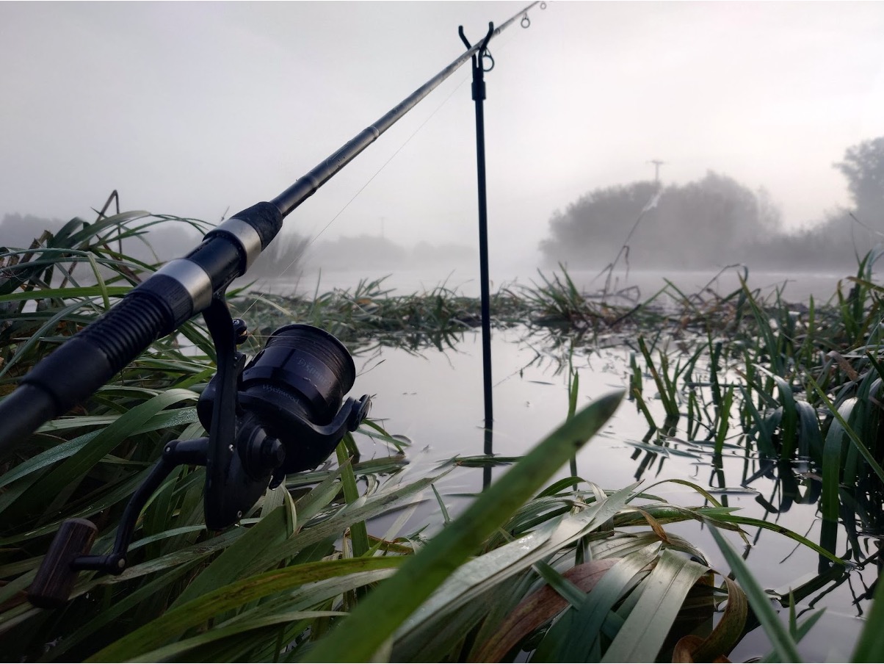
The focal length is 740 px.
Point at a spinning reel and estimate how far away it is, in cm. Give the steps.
Position in the image: (238, 441)
Edges: (34, 603), (343, 348)
Size in pixels = sqrt((343 - 34)**2 + (603 - 348)**2) = 401 px
Physical size ~ 18.0 cm
Depth = focal length * physical size / size in pixels = 740 * 18.0 / 401 = 33.2 cm
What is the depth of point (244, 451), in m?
0.322
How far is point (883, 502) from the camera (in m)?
0.435
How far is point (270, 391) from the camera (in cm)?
34.6
